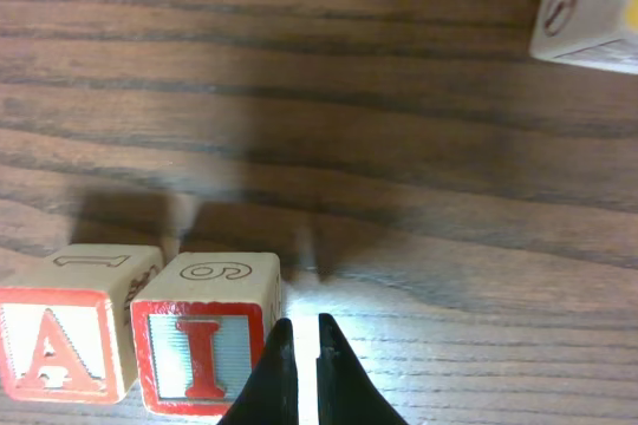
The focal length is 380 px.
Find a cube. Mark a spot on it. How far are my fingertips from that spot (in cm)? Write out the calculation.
Where the fingertips would meet: at (294, 351), depth ≈ 9.5 cm
Cube: at (58, 307), depth ≈ 8.4 cm
Forward = object depth - fingertip depth = 8.4 - 9.5 = -1.1 cm
Right of the fingertips ≈ -5.2 cm
Down from the fingertips ≈ -1.3 cm
Total distance = √(forward² + right² + down²) = √((-1.1)² + (-5.2)² + (-1.3)²) = 5.5 cm
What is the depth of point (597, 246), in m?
0.104
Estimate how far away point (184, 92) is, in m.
0.101
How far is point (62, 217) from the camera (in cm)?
11.2
